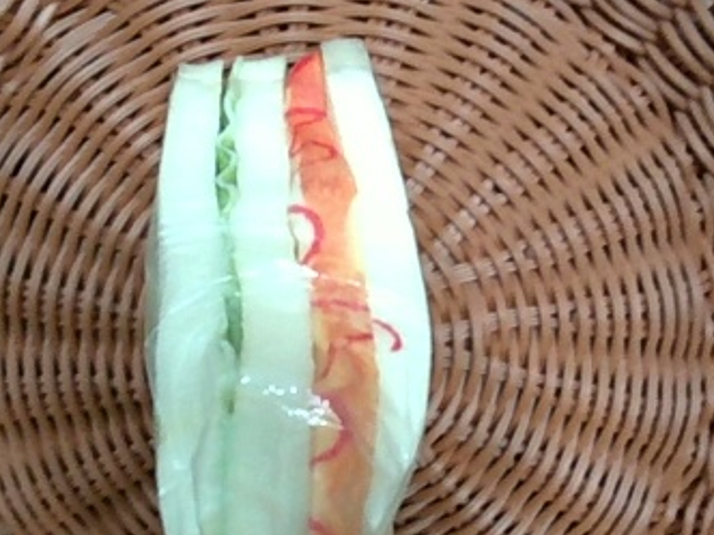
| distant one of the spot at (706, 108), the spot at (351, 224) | The spot at (706, 108). |
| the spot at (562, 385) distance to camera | 8.7 in. |
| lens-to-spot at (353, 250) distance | 6.2 in. |
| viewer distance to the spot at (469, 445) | 8.8 in. |
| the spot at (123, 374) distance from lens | 8.8 in. |
